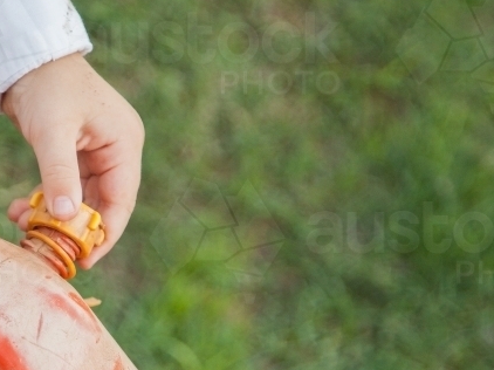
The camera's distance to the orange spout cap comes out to 100 centimeters.
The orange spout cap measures 4 centimeters across.
